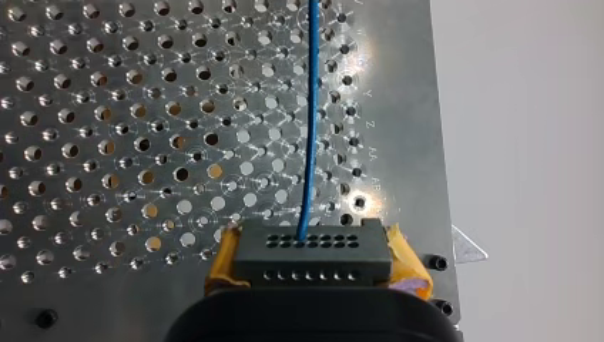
Prompt: Estimate the real-world distance between the spot at pixel (x=487, y=52) and the spot at pixel (x=336, y=258). Round it. Write numbers in words.
Response: Twenty-seven centimetres.

Prompt: Estimate depth: the spot at pixel (x=487, y=52). Round it. Write numbers in words.
Response: Thirty-two centimetres.

Prompt: Is the camera more than 40 centimetres away from the spot at pixel (x=154, y=94)?
Response: No.

Prompt: farther from camera: the spot at pixel (x=336, y=258) than the spot at pixel (x=80, y=33)?
Response: No.

Prompt: If I'm looking through this camera, how far away is the spot at pixel (x=230, y=36)? Round it. Write numbers in words.
Response: Twenty-six centimetres.

Prompt: What distance is the spot at pixel (x=275, y=32) from the camera at? Round it. Write numbers in words.
Response: Twenty-seven centimetres.

